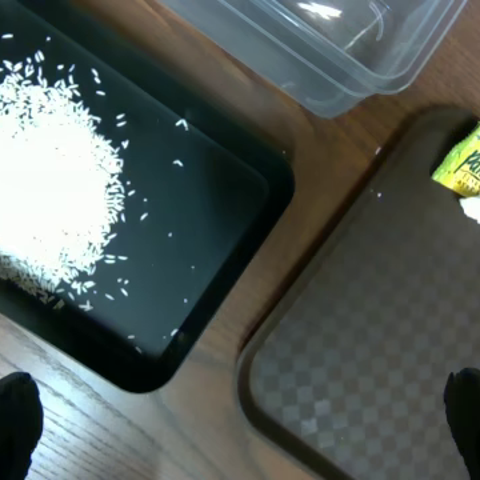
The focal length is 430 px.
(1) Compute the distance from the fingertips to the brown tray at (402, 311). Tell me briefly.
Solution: roughly 27.7 centimeters
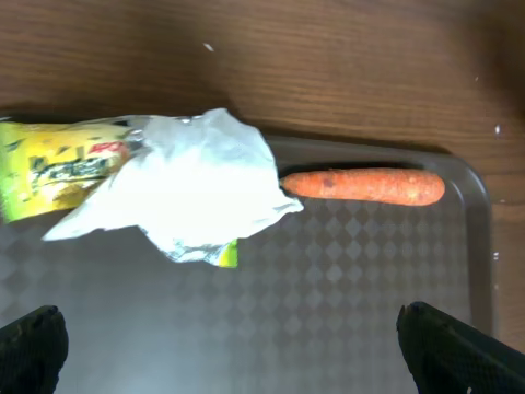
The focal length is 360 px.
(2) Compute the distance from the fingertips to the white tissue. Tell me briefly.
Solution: roughly 11.6 centimeters
